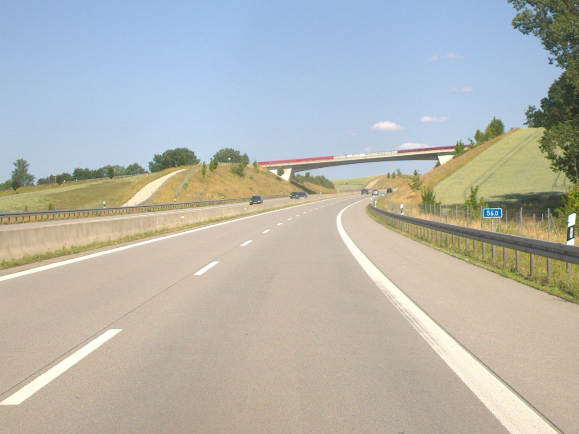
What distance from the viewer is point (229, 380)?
11.8 m

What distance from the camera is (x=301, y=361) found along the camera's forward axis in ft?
43.0

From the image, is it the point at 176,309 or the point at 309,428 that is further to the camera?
the point at 176,309

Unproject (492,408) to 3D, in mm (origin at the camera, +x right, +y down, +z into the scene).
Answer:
(1484, 1397, 10108)

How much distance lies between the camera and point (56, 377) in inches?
467

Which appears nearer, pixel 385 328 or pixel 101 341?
pixel 101 341

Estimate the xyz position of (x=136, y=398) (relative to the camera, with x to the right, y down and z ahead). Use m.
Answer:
(-1.19, 1.40, 10.76)

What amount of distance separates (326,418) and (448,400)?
1332 millimetres

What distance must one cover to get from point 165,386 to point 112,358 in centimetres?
208

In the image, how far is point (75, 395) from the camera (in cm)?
1078

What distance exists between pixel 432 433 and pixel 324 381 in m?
2.76

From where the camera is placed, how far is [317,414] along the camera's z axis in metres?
9.86

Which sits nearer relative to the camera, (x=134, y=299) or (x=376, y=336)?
(x=376, y=336)

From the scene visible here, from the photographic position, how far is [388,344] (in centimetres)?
1475

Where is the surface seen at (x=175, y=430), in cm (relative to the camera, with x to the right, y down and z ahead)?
(-76, 141, 915)

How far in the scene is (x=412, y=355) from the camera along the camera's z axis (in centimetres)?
1365

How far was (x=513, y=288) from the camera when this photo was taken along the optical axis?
2415 centimetres

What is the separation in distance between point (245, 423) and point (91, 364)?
3.62m

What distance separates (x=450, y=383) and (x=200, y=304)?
8.79 m

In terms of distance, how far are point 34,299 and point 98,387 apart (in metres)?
9.83

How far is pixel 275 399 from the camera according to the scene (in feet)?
34.7

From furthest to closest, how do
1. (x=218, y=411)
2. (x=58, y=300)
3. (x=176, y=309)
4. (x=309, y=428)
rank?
(x=58, y=300), (x=176, y=309), (x=218, y=411), (x=309, y=428)

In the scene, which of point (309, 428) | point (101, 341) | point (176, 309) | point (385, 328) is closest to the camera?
point (309, 428)
